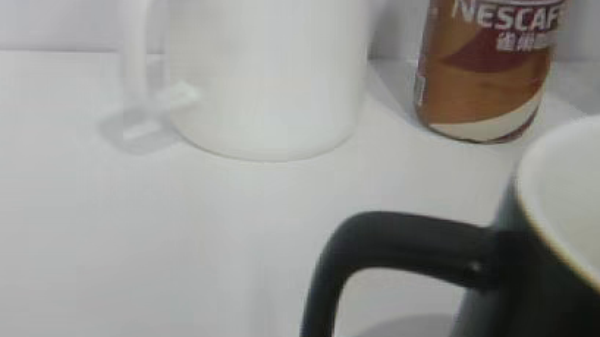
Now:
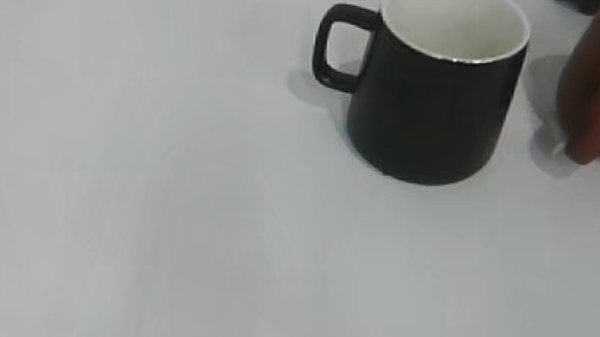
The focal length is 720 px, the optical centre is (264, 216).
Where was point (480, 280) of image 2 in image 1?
out of view
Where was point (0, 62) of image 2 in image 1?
out of view
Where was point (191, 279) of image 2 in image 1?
out of view
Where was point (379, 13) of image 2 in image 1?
[539, 247]
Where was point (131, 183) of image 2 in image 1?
out of view
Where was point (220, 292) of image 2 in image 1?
out of view
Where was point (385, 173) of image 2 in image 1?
out of view
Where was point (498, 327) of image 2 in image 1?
out of view
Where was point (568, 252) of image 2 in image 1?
out of view
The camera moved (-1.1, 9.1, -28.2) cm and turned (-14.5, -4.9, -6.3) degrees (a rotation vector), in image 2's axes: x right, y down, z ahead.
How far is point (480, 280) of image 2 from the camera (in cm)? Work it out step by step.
Match in image 1: out of view, so can't triangulate
Depth ≈ 37.0 cm
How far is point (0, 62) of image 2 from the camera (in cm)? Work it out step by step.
Match in image 1: out of view, so can't triangulate
Depth ≈ 46.3 cm
